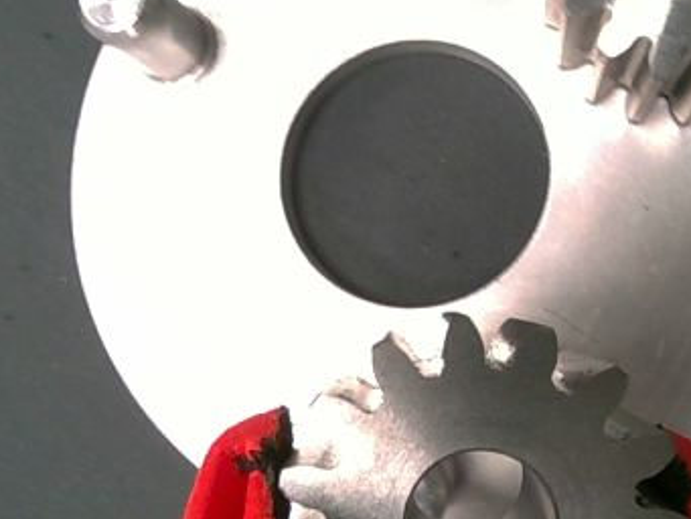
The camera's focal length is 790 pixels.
pixel of the carrier plate = [211, 345]
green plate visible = N
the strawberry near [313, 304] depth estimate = Not in view
